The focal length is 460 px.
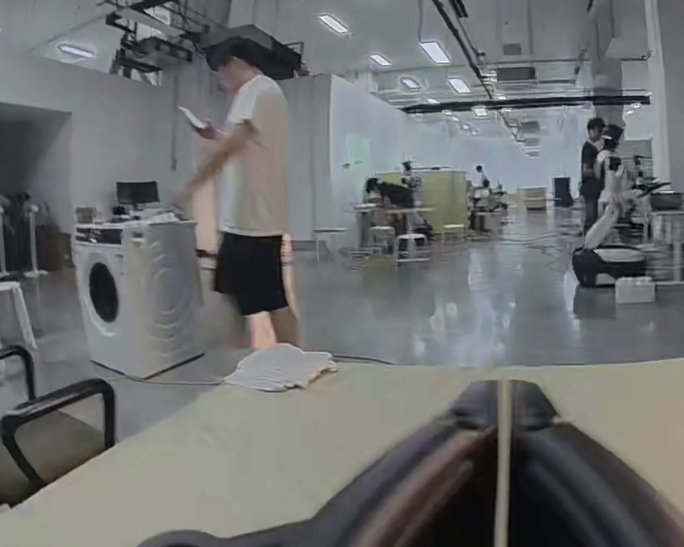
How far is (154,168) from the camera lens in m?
7.663

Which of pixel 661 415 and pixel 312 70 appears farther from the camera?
pixel 312 70

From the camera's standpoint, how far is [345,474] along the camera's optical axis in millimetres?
807

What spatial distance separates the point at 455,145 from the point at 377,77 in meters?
1.857

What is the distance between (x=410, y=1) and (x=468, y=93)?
1.953m

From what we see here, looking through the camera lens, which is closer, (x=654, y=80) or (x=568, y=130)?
(x=654, y=80)

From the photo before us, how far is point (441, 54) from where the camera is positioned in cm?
702.0

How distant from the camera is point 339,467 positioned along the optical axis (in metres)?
0.833

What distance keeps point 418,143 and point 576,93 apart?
297.1 cm

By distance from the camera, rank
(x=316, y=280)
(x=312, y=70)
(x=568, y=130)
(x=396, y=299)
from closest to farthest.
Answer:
(x=396, y=299) < (x=316, y=280) < (x=568, y=130) < (x=312, y=70)

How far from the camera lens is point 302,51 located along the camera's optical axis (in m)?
7.722

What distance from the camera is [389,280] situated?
531.2 cm

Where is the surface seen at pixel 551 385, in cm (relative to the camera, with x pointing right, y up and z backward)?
(49.6, -29.4, -104.5)

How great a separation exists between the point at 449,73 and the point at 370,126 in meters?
1.670

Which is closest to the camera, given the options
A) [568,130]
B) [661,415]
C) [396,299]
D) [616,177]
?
[661,415]

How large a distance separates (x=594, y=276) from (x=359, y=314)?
2.133 m

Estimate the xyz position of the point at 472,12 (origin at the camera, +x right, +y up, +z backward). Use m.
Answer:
(2.182, 4.874, -7.426)

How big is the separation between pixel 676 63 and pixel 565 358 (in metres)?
4.972

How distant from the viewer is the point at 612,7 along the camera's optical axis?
222.13 inches

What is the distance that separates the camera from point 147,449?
930 mm

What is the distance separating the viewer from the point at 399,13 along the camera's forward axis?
7.076 metres

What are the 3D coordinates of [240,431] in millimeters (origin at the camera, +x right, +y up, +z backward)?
(-241, -347, -1004)

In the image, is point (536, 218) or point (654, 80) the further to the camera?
point (536, 218)
